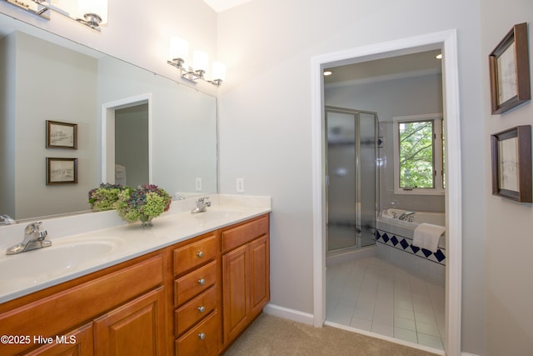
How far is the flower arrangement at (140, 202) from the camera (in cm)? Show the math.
Endpoints: (115, 203), (171, 203)
Real span ~ 31.0 cm
Span in pixels = 171 - 115 = 56 px
Focal length ~ 240 px
Distance from the camera = focal length * real span / span in pixels = 240 * 31.0 / 56 = 132.9 cm
